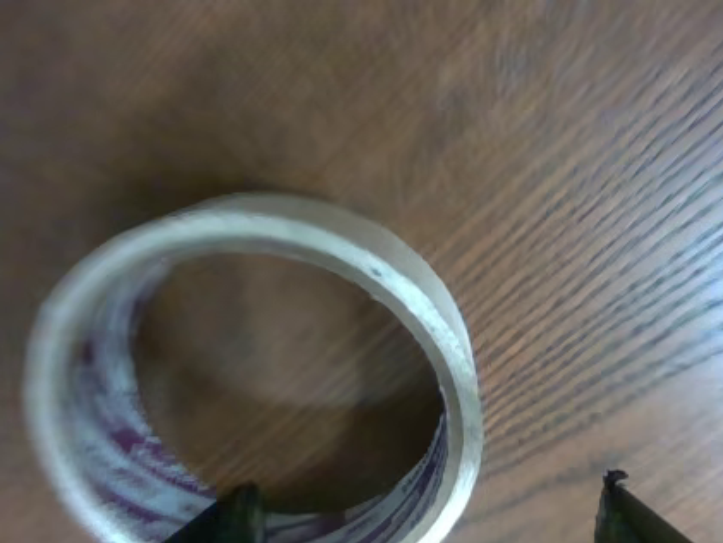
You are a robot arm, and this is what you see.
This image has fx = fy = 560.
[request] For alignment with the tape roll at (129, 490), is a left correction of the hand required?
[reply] yes
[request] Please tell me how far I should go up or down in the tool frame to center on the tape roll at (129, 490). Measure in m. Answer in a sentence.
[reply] In the gripper's frame, the vertical correction needed to align with the tape roll at (129, 490) is 0.021 m down.
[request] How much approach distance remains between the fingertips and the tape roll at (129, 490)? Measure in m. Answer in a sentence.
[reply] Along where the gripper points, the separation between its tips and the tape roll at (129, 490) is 0.026 m.
